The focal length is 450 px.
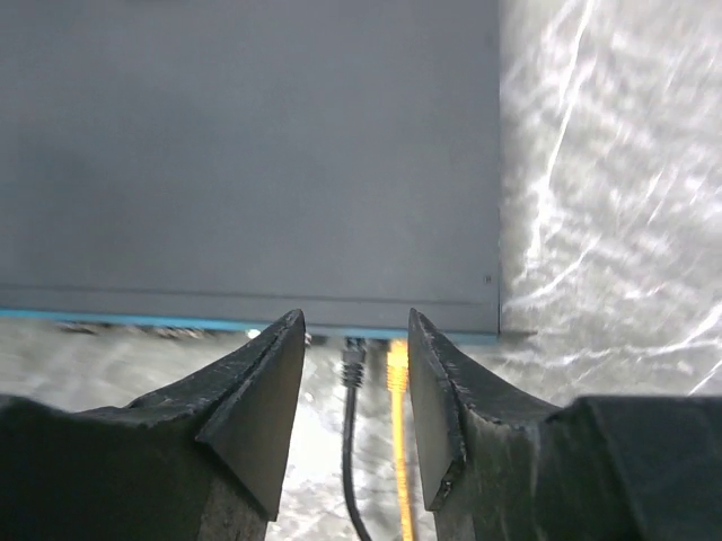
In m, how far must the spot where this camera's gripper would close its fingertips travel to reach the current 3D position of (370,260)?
0.117

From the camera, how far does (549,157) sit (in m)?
0.302

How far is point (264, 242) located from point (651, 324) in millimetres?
243

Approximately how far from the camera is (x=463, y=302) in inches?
9.82

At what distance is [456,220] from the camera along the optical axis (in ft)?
0.853

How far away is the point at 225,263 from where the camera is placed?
28.0cm

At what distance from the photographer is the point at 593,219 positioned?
28.8cm

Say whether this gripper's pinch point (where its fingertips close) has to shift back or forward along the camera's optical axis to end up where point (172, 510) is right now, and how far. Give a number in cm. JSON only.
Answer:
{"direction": "back", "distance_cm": 8.9}

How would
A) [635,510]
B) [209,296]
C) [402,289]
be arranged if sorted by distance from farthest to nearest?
[209,296] → [402,289] → [635,510]

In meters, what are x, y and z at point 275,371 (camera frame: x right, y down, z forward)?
(-0.023, 0.025, 0.109)

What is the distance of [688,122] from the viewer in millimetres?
290

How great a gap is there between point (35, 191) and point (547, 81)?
0.378m

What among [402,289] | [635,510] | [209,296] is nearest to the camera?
[635,510]

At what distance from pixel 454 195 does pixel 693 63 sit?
0.197m

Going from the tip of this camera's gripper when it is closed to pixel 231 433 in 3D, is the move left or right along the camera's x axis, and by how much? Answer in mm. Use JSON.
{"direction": "left", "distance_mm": 18}

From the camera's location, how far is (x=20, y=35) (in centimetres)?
35.4

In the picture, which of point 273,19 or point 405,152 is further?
point 273,19

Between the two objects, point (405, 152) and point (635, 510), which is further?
point (405, 152)

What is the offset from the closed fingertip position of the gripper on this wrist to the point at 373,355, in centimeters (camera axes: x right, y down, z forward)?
(0.8, 3.9, 14.5)

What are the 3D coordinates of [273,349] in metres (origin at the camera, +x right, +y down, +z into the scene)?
(-0.023, 0.020, 0.108)

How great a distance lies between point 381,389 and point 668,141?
24.9 centimetres

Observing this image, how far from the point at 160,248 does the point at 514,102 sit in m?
0.264

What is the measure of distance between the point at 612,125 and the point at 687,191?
6.4 cm

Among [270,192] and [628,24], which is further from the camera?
[628,24]

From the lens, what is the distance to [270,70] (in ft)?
1.000

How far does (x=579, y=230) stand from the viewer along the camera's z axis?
0.945 ft

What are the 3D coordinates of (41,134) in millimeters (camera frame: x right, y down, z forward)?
(-247, -100, 330)
